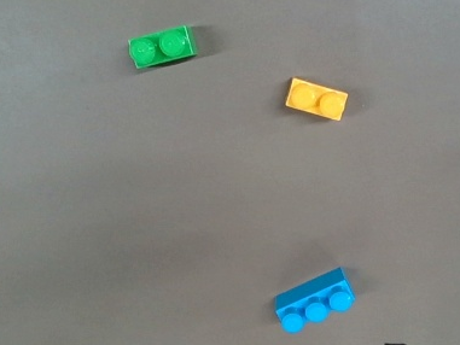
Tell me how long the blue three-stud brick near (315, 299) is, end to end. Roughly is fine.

I'd put the blue three-stud brick near (315, 299) at 4 inches.

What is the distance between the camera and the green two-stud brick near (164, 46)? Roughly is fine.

Maybe 19 inches.

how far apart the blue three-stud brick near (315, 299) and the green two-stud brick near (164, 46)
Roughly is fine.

Approximately 13 inches.

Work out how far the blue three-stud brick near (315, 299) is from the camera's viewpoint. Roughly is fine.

Looks like 22 inches.

